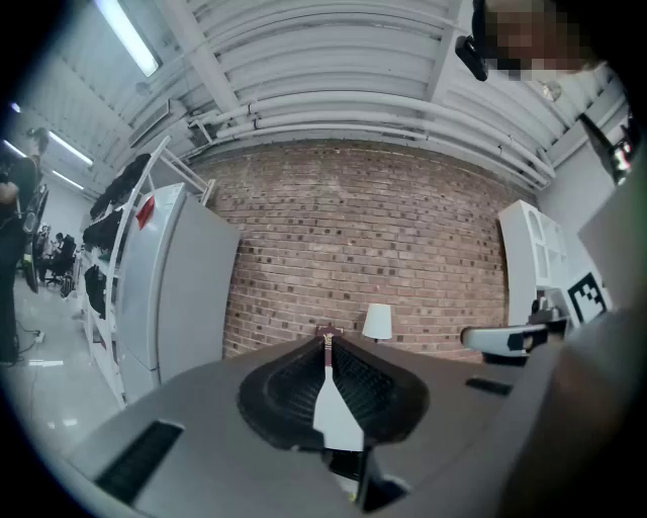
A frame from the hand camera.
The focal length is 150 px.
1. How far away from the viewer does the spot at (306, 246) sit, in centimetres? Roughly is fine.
100 centimetres.
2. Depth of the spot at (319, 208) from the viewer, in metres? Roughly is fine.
1.05 metres.
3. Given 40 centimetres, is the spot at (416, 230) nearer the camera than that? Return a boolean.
False
